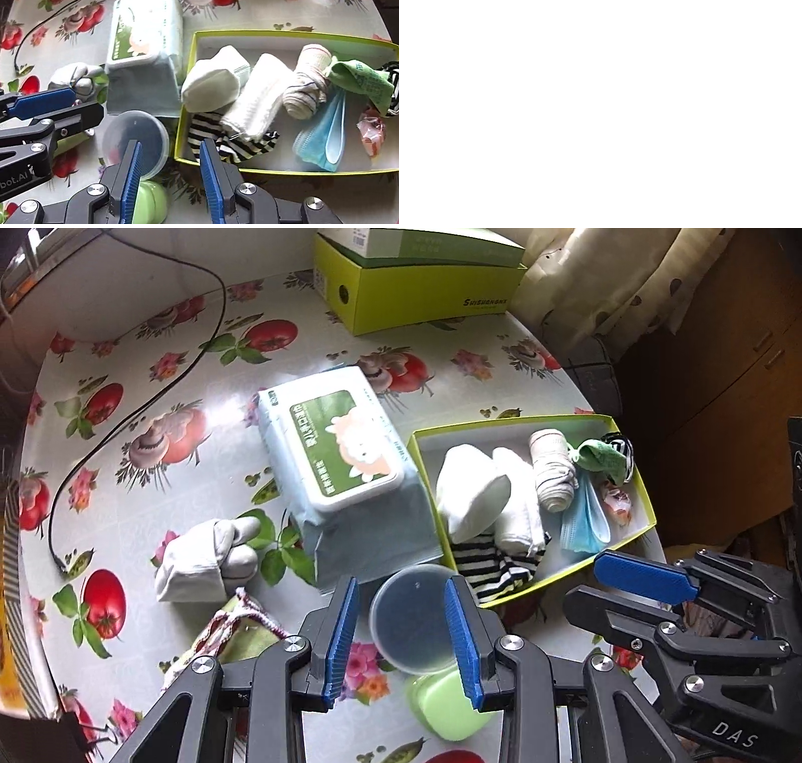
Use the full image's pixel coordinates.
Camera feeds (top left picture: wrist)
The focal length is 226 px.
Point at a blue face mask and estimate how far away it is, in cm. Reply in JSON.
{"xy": [322, 139], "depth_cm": 18.2}
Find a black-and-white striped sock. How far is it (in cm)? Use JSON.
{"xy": [235, 141], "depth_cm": 21.2}
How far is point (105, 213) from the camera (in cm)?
7.2
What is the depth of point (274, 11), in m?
0.28
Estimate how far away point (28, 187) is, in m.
0.08
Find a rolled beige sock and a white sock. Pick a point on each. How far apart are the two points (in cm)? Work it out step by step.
Rolled beige sock: at (307, 86), depth ≈ 18.4 cm
White sock: at (212, 82), depth ≈ 21.0 cm
Gap across the image ≈ 9.0 cm
Depth gap = 21.0 − 18.4 = 2.6 cm
Distance = √(gap across the image² + depth gap²) = √(9.0² + 2.6²) = 9.4 cm
